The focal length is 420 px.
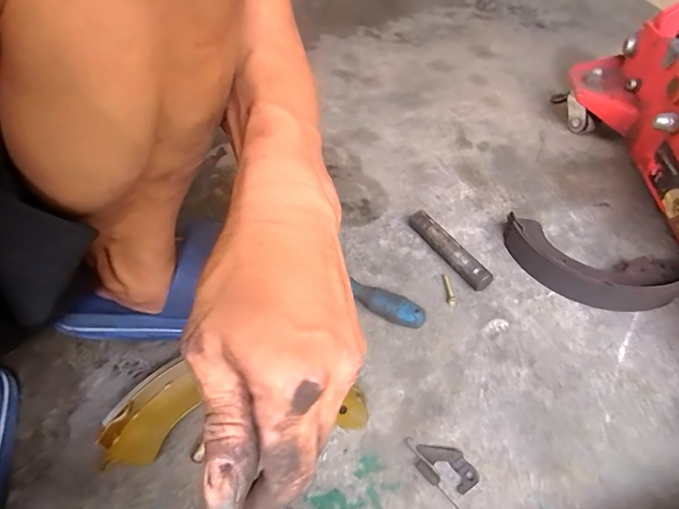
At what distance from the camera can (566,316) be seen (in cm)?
43.6

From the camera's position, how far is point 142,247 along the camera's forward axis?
0.36 meters

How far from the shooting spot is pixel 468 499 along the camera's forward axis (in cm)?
33.4

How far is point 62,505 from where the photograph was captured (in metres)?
0.36

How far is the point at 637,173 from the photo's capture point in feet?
1.92

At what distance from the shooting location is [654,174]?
0.53 meters

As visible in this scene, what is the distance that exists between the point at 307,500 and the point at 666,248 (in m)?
0.50

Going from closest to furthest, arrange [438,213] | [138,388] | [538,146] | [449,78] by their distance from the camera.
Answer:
1. [138,388]
2. [438,213]
3. [538,146]
4. [449,78]

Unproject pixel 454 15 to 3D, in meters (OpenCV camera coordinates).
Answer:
(0.280, -0.574, 0.997)

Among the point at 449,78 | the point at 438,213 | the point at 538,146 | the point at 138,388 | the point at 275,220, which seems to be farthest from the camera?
the point at 449,78

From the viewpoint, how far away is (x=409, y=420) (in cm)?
38.0

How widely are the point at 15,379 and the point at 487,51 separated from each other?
3.046 feet

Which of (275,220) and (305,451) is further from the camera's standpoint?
(275,220)

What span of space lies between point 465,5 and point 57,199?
1.11 m

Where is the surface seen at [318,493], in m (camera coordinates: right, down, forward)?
(-0.016, 0.194, 0.348)

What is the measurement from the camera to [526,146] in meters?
0.64

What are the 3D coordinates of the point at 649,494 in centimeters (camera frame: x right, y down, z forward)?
(25.2, 19.6, 32.2)

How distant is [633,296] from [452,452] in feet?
0.82

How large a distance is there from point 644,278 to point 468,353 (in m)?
0.21

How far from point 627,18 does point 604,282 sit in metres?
0.95

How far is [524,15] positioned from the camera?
97.7 cm

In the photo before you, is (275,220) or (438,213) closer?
(275,220)
